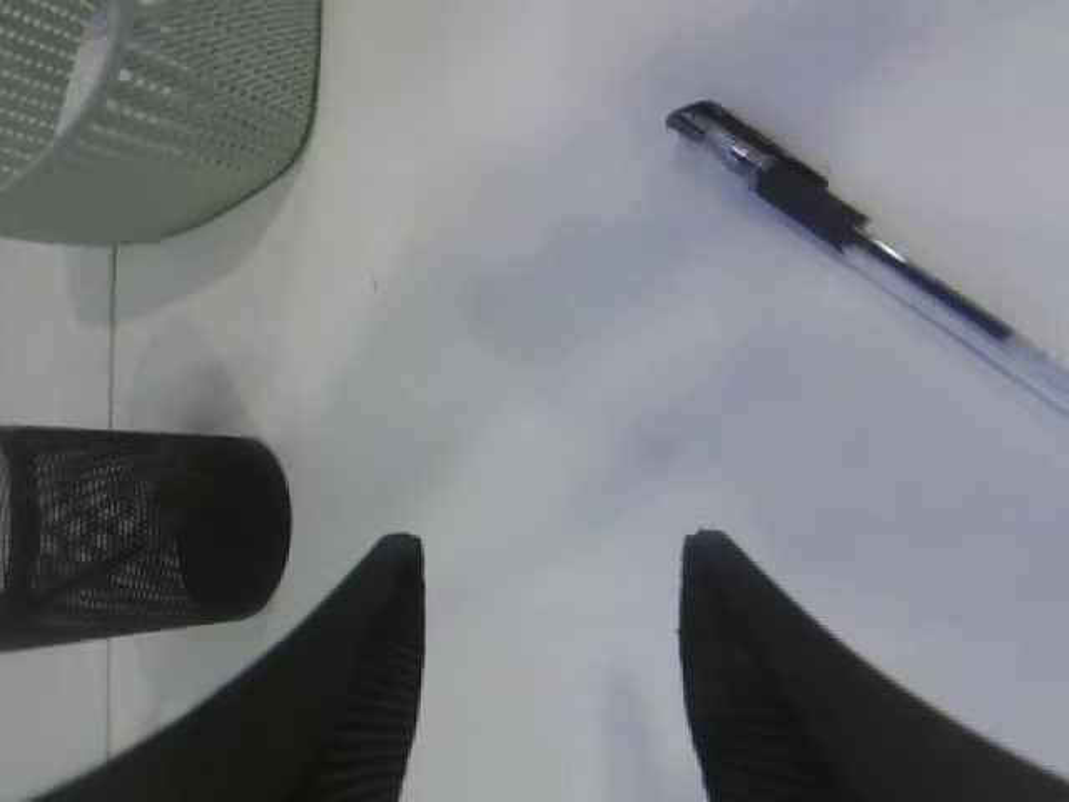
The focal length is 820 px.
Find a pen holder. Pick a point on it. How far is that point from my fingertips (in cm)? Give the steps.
Where the fingertips would meet: pixel (550, 589), depth ≈ 12.0 cm
Pen holder: pixel (136, 533), depth ≈ 29.6 cm
Forward = object depth - fingertip depth = 29.6 - 12.0 = 17.6 cm
Right of the fingertips ≈ -14.5 cm
Down from the fingertips ≈ 2.6 cm
Distance = sqrt(forward^2 + right^2 + down^2) = sqrt(17.6^2 + (-14.5)^2 + 2.6^2) = 23.0 cm
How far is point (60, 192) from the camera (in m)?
0.34
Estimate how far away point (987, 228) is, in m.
0.19
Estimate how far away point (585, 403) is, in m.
0.26
